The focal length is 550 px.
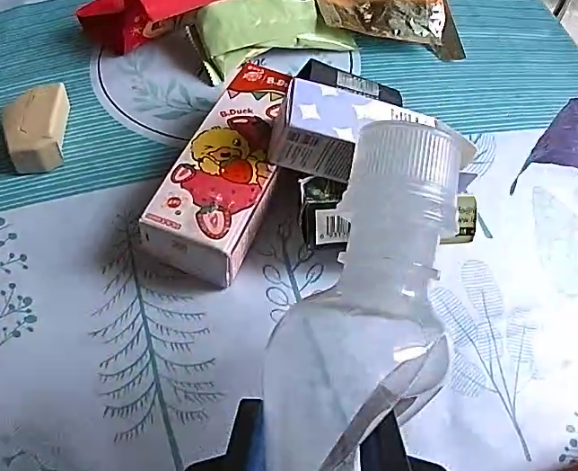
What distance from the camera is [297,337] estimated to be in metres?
0.118

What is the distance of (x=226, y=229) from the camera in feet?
0.900

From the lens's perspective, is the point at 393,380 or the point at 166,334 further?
the point at 166,334

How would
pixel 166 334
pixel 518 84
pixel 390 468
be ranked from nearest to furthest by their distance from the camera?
pixel 390 468, pixel 166 334, pixel 518 84

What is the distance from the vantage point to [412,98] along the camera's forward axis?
0.397 m

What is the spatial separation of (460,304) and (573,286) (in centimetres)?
8.5

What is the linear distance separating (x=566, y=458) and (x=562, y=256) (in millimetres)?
134

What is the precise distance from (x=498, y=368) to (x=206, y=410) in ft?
0.532

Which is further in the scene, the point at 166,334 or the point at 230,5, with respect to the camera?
the point at 230,5

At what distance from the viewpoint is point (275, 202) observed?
0.333 metres

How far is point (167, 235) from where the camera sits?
27.6 centimetres

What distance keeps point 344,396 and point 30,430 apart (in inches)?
8.33

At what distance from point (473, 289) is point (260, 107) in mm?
166

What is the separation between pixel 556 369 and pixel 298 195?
0.189 m

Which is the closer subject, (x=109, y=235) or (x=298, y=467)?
(x=298, y=467)

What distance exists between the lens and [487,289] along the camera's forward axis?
0.316m

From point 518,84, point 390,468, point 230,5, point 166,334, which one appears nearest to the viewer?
point 390,468

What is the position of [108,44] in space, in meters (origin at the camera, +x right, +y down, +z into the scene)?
(-0.139, -0.149, 0.394)

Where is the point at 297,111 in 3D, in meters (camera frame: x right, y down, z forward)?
(0.004, -0.063, 0.276)

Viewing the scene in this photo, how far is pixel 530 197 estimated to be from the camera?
0.359m

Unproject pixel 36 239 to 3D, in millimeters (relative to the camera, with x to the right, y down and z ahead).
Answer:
(-151, 0, 306)

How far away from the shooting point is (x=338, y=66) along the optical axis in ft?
1.340

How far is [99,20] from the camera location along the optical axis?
0.386 m
